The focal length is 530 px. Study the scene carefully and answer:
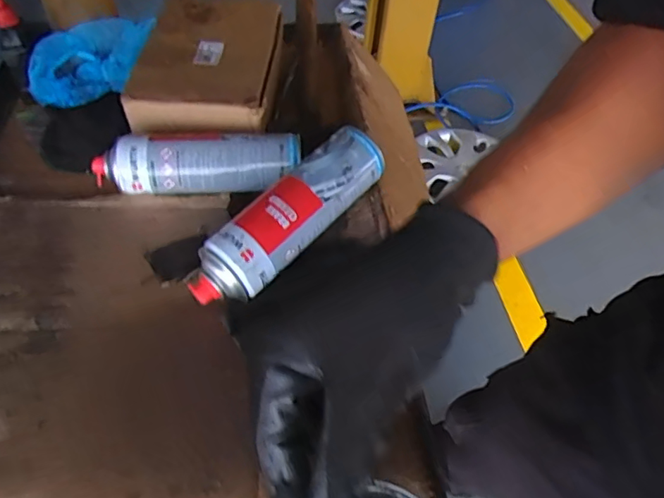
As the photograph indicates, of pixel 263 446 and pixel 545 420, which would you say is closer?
pixel 263 446

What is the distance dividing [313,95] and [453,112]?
55.01 inches

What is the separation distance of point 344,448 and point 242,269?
0.248 meters

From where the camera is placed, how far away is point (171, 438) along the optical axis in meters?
0.420

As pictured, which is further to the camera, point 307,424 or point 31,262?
point 31,262

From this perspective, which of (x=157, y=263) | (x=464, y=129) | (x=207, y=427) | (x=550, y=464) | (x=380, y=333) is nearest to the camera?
(x=380, y=333)

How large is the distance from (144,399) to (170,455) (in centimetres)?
5.5

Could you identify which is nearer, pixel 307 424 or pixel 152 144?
pixel 307 424

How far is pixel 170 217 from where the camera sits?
574mm

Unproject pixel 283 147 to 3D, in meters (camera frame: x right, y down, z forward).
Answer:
(-0.052, -0.108, 0.569)

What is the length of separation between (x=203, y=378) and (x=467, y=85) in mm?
2057

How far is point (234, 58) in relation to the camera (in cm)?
66.4

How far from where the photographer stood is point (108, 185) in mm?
588

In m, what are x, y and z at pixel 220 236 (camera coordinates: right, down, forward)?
(-0.099, -0.011, 0.471)

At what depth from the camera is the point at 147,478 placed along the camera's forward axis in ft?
1.313

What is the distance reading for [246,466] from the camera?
408mm

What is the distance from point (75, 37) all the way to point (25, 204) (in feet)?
0.747

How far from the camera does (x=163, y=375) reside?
1.490 feet

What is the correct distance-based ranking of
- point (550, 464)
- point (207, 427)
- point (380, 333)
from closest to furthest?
point (380, 333) < point (207, 427) < point (550, 464)

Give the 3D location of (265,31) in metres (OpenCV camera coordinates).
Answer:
(-0.086, -0.282, 0.690)

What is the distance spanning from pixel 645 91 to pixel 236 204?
42.5cm

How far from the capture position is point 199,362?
1.509ft

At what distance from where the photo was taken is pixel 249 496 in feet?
1.297
